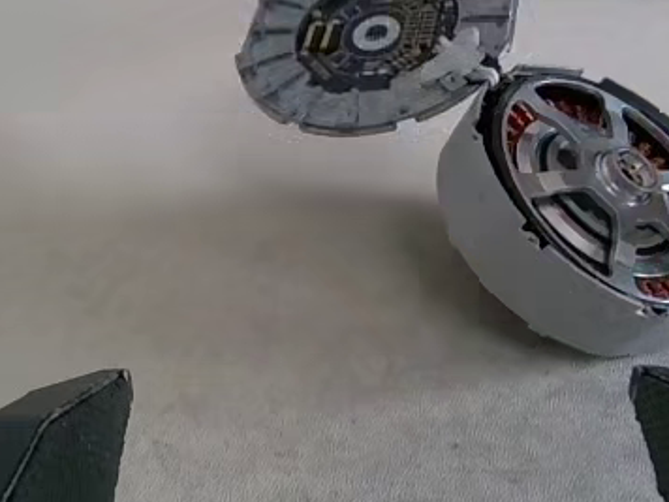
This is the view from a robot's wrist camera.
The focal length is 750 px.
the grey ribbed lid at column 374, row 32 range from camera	22.7 centimetres
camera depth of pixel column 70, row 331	20.7 centimetres
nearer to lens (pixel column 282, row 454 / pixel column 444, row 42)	pixel column 282, row 454
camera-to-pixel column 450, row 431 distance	19.3 centimetres
